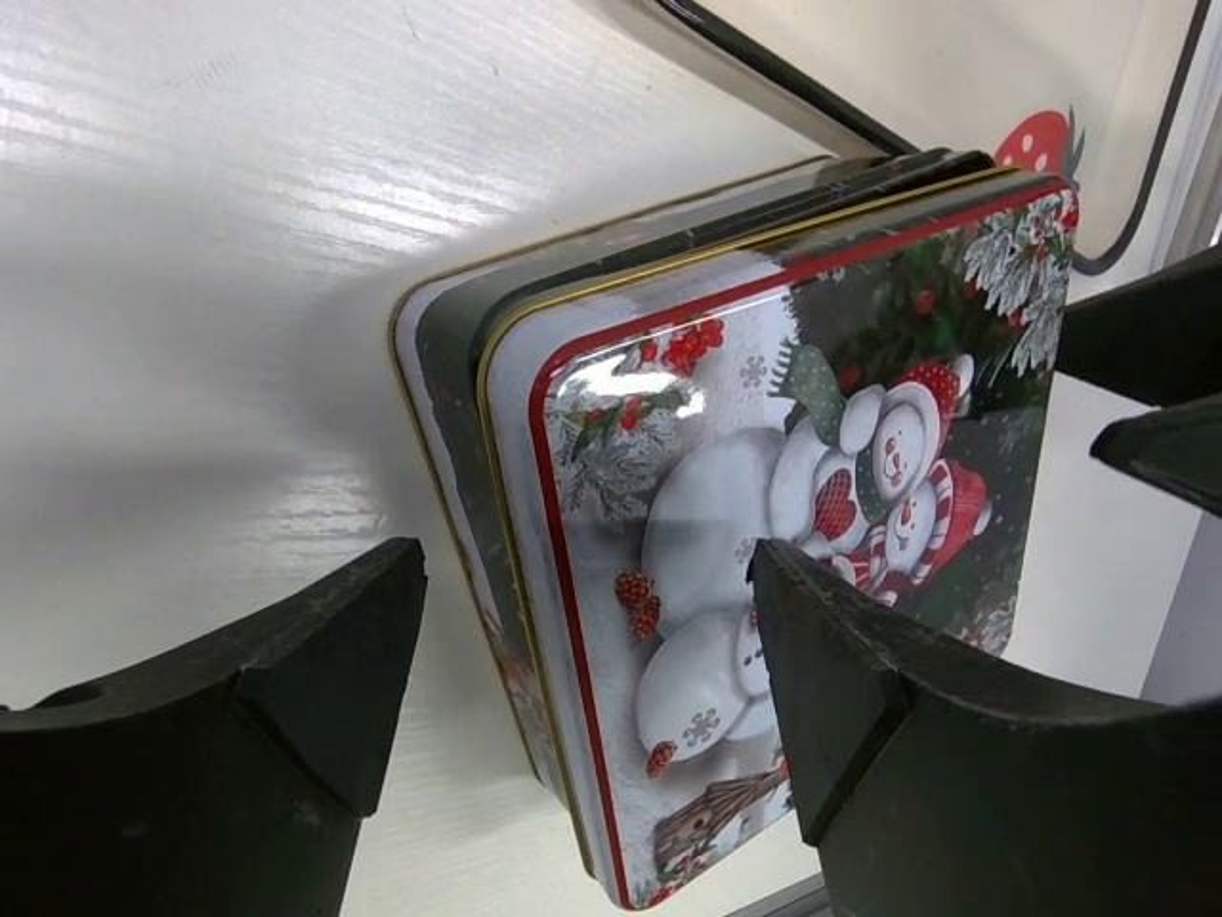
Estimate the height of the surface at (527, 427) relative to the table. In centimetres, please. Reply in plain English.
The surface at (527, 427) is 6.6 centimeters above the table.
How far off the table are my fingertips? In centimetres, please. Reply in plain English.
The fingertips are 5.8 centimeters off the table.
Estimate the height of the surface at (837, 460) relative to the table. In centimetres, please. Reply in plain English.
Measured up from the table, the surface at (837, 460) is at 6.9 centimeters.
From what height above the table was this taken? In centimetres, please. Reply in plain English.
The camera is 17.2 centimeters above the table.
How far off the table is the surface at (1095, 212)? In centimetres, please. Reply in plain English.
Relative to the table, the height of the surface at (1095, 212) is 0.0 centimeters.
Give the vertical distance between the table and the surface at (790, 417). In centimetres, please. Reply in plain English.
Measured up from the table, the surface at (790, 417) is at 6.9 centimeters.
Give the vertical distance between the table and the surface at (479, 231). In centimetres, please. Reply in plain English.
The surface at (479, 231) is 0.0 centimeters above the table.
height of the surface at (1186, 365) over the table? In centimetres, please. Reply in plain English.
Relative to the table, the height of the surface at (1186, 365) is 8.3 centimeters.
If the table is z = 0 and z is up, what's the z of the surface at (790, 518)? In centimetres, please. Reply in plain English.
The surface at (790, 518) is 6.8 centimeters above the table.
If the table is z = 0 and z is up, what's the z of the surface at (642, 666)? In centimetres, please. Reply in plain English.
The surface at (642, 666) is 6.6 centimeters above the table.
